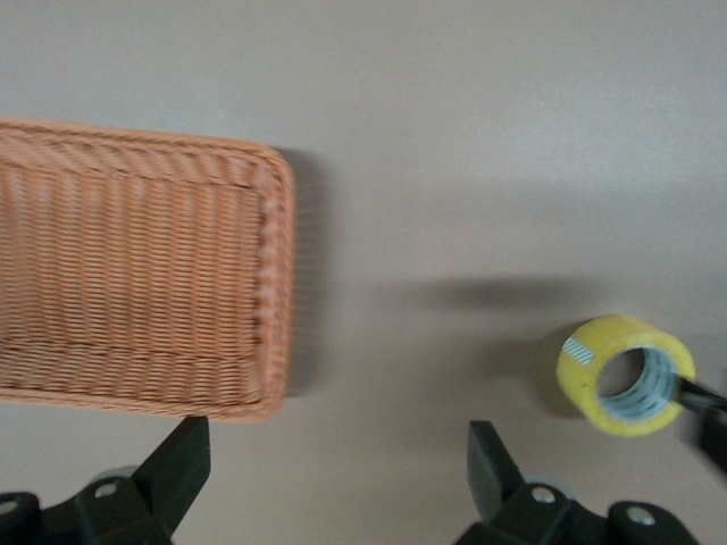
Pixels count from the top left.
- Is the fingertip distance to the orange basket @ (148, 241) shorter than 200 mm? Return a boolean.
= false
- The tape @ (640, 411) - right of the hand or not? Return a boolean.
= true
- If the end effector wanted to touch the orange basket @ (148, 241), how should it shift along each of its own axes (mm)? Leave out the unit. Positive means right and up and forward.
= [-199, 74, 261]
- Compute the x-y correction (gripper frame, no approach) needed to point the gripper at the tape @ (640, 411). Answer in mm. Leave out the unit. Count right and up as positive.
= [282, -95]
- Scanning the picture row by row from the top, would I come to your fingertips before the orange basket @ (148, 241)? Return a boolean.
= false
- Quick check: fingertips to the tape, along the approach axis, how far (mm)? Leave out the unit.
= 263
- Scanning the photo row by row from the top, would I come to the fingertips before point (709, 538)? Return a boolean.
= true
